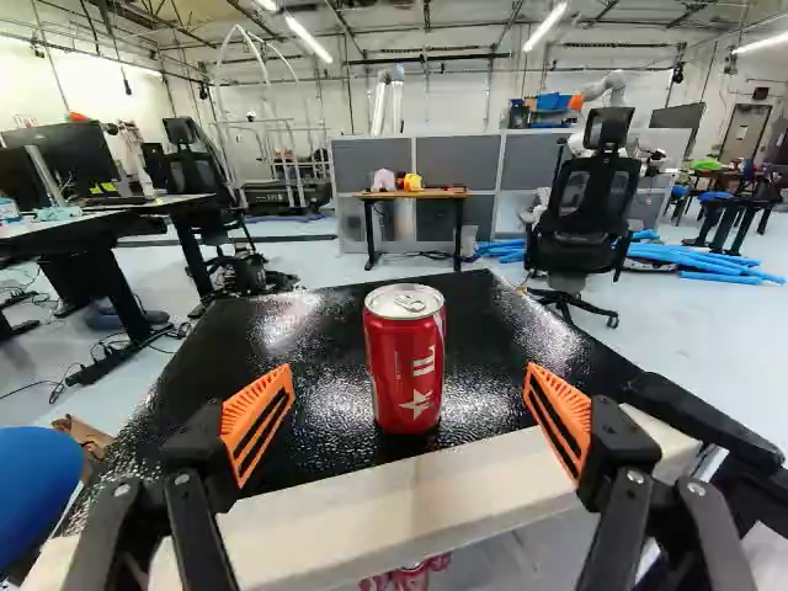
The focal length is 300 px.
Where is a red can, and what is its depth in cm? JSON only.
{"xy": [403, 313], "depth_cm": 18.5}
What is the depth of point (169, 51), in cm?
595.2
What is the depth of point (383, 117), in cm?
319.5
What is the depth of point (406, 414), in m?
0.214
